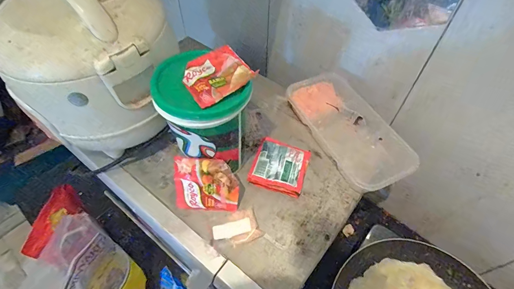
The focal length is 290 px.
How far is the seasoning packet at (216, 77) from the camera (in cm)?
33.0
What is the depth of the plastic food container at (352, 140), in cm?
46.2
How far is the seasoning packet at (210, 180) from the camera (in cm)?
38.5
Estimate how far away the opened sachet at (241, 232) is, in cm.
38.0
